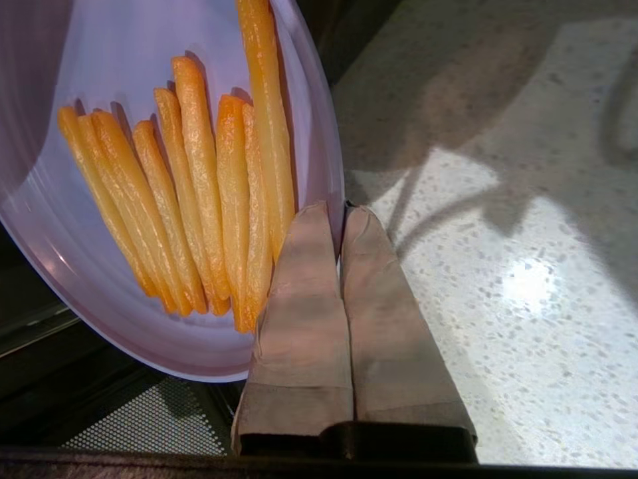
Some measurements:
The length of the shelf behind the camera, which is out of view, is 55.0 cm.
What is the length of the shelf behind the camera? The shelf behind the camera is 55.0 cm long.
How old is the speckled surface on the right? The photo can't show its age.
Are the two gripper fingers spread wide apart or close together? They are close together.
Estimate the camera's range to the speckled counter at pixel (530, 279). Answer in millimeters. 183
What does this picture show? Several pieces of food that look like French fries lie side by side on a light purple plate.
